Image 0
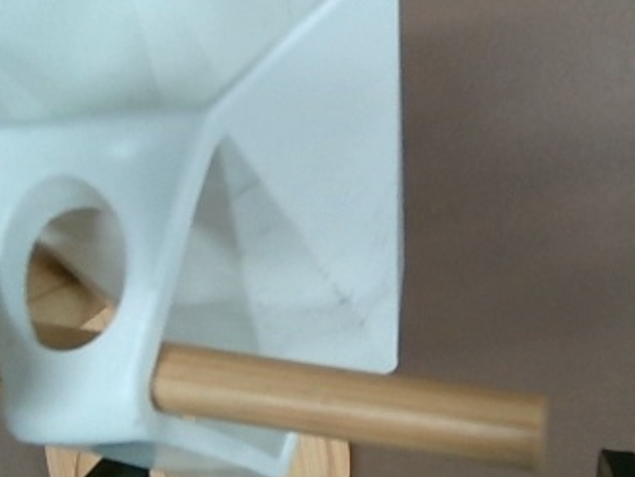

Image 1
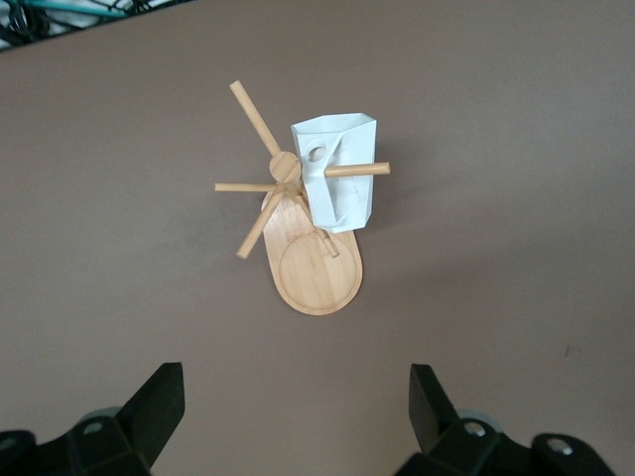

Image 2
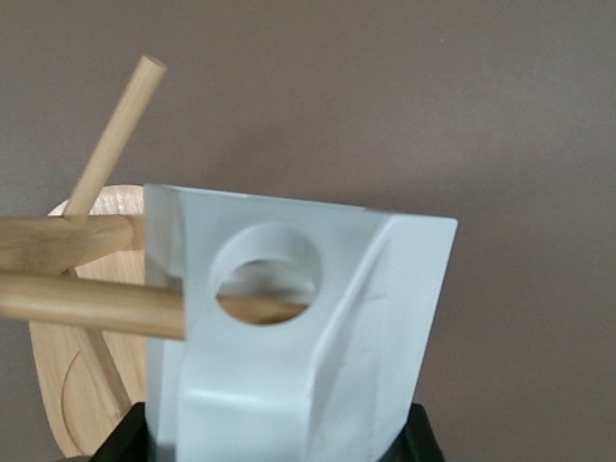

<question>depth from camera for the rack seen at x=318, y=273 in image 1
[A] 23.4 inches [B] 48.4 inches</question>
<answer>[A] 23.4 inches</answer>
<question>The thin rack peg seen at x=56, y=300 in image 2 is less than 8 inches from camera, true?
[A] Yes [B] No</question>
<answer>[A] Yes</answer>
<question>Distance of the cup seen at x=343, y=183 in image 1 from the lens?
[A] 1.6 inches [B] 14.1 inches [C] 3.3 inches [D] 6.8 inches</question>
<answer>[B] 14.1 inches</answer>
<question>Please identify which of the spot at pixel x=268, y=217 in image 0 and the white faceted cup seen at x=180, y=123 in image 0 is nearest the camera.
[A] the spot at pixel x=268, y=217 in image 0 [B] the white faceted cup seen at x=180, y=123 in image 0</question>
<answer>[B] the white faceted cup seen at x=180, y=123 in image 0</answer>
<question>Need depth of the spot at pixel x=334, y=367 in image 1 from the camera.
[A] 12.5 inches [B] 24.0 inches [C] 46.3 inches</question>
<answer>[B] 24.0 inches</answer>
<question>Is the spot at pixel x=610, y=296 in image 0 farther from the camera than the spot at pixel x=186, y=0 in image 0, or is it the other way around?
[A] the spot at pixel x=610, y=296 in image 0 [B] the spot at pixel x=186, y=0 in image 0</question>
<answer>[A] the spot at pixel x=610, y=296 in image 0</answer>
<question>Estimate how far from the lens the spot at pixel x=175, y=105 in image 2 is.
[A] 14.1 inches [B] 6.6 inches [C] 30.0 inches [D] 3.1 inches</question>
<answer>[A] 14.1 inches</answer>
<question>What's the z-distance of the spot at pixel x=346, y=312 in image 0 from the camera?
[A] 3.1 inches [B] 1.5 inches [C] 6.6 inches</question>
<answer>[C] 6.6 inches</answer>
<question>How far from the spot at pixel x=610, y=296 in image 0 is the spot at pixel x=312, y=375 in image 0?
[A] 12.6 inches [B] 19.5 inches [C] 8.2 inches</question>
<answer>[A] 12.6 inches</answer>
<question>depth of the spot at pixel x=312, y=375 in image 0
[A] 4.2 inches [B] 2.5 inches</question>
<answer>[A] 4.2 inches</answer>
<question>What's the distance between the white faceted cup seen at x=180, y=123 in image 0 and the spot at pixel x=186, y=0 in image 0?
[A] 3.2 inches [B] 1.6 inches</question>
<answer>[A] 3.2 inches</answer>
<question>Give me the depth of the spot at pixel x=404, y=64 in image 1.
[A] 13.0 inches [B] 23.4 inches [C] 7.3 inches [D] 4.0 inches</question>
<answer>[B] 23.4 inches</answer>
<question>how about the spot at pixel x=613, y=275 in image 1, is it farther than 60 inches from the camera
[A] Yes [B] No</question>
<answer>[B] No</answer>
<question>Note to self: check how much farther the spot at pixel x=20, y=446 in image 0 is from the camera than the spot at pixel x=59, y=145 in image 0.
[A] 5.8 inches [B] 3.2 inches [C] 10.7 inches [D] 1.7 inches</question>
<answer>[C] 10.7 inches</answer>
